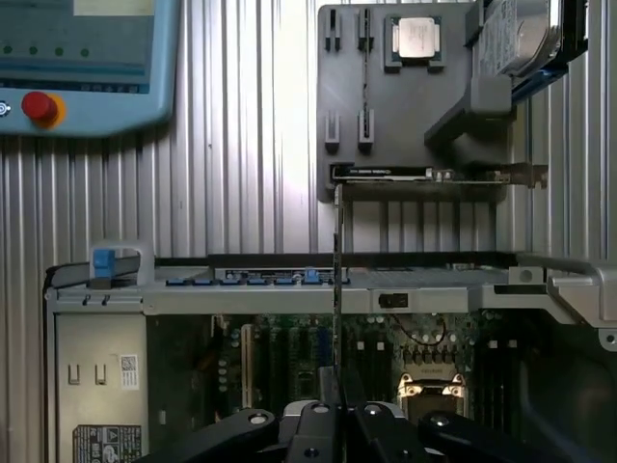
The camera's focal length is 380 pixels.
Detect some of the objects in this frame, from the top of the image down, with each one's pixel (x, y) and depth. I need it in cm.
- open metal computer chassis: [83, 324], 26.7 cm
- green motherboard: [203, 369], 35.0 cm

